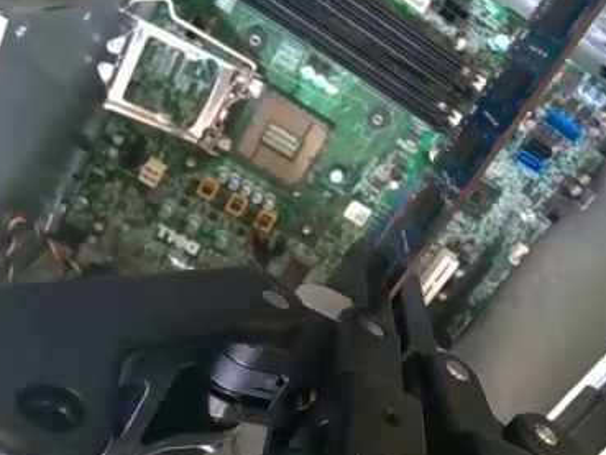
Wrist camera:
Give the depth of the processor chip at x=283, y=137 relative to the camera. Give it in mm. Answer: 357 millimetres
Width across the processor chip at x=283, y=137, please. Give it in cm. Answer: 4.0 centimetres
